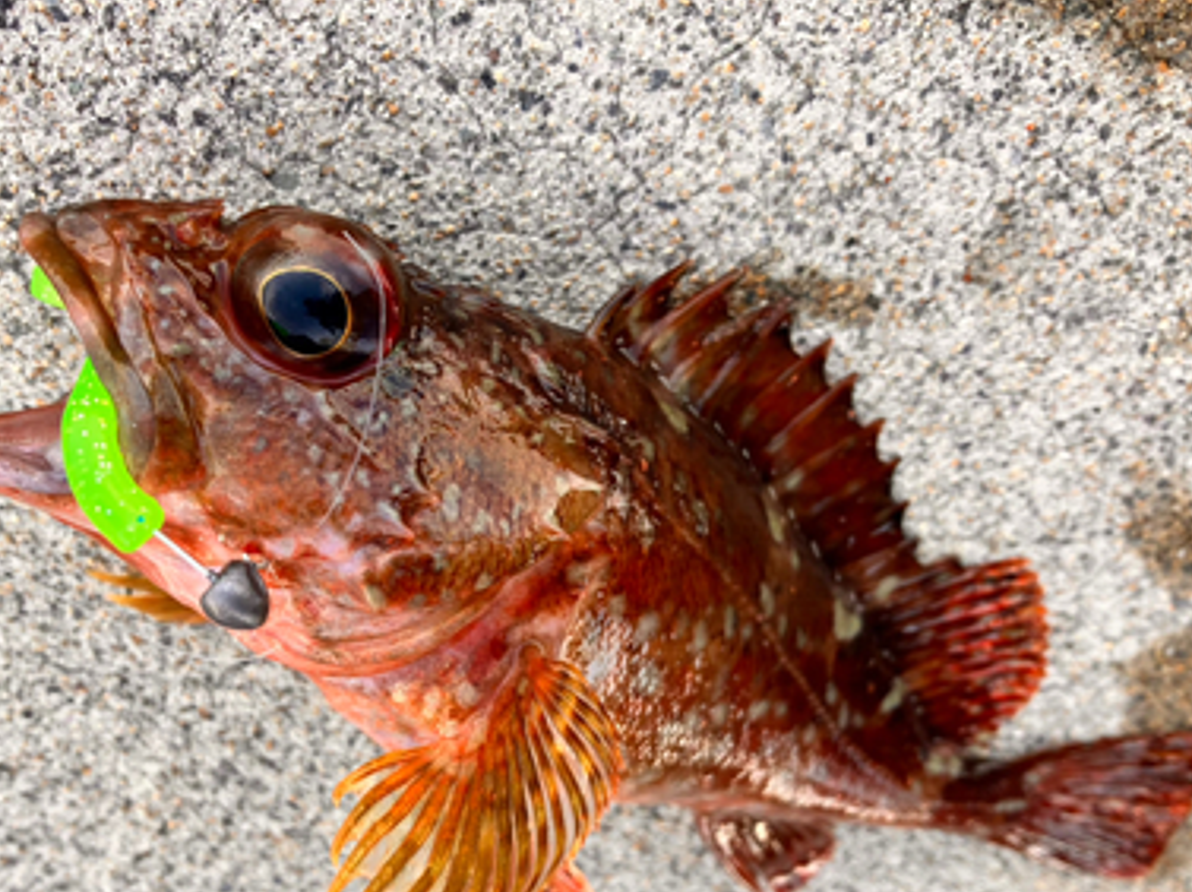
Input: What's the distance from my viewpoint to the green soft plastic lure located at x=99, y=457? Tell me briefly.
Output: Estimated at 147mm.
Input: Report the depth value at the point at x=516, y=782. Tell me briefly.
Output: Estimated at 162mm.
Input: Based on this photo, what's the distance between the green soft plastic lure located at x=99, y=457 and the point at x=788, y=188? Tell me briefly.
Output: Roughly 118mm in a straight line.
Input: Give the depth of the point at x=766, y=20 relative to the camera. Tell me briefly.
Output: The camera is 184mm from the point at x=766, y=20.
Input: Please report the distance between the lens and the point at x=788, y=188. Tell me briefly.
Output: 195mm.
Input: 300mm — is the point at x=118, y=17 closer than that to the camera?
Output: Yep
